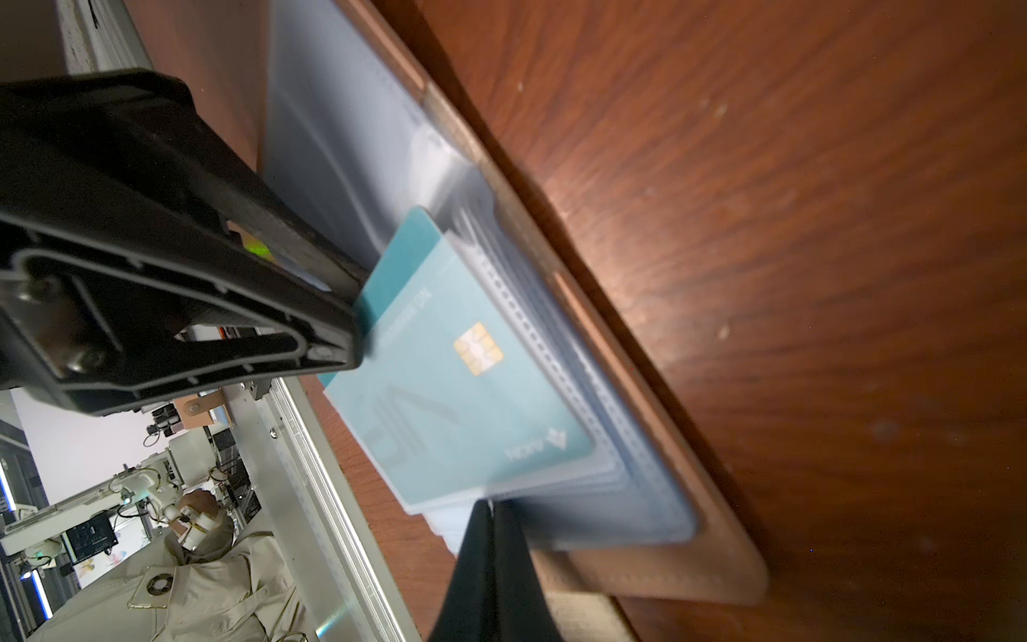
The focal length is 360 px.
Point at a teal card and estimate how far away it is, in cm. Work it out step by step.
Location: (451, 406)
Opposite edges: (364, 288), (507, 485)
Size in pixels = sqrt((507 - 364)^2 + (485 - 288)^2) = 243 px
Physical size: about 6.2 cm
Distance = focal length * physical size / size in pixels = 360 * 6.2 / 243 = 9.2 cm
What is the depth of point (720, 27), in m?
0.042
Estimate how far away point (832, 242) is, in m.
0.042
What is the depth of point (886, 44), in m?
0.035
